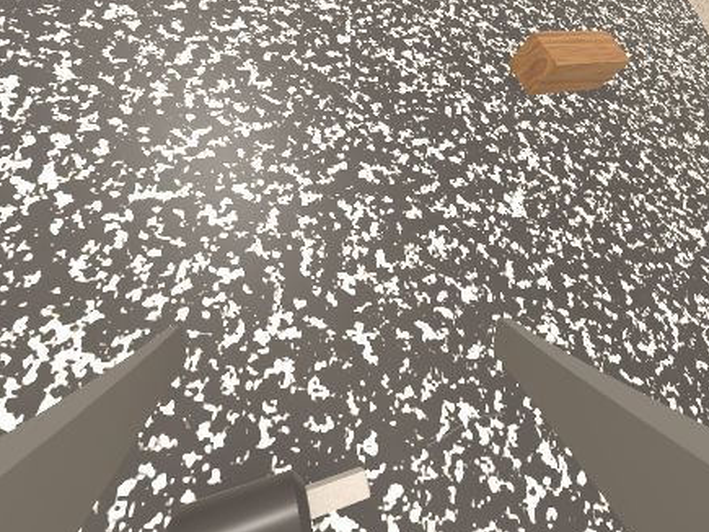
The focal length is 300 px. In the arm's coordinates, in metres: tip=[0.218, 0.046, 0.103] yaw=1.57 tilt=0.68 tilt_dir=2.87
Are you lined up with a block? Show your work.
Block: pixel (566, 61)
Spot straight below the gripper: (327, 343)
Error right in the picture ≈ 0.142 m
Error up in the picture ≈ 0.156 m
Picture right, in the arm's axes = (cos(yaw), sin(yaw)) = (cos(1.57), sin(1.57)) = (0.001, 1.000)
Picture up, in the arm's axes = (-sin(yaw), cos(yaw)) = (-1.000, 0.001)
Move = error right * picture right + error up * picture up = 0.142 * (0.001, 1.000) + 0.156 * (-1.000, 0.001) = (-0.156, 0.142) m
Goal = tip + move = (0.218, 0.046) + (-0.156, 0.142) = (0.062, 0.188) m
Length of the move = sqrt((-0.156)^2 + 0.142^2) = 0.211 m
Lined up (within 0.02 m)? 0.211 >= 0.02, so no
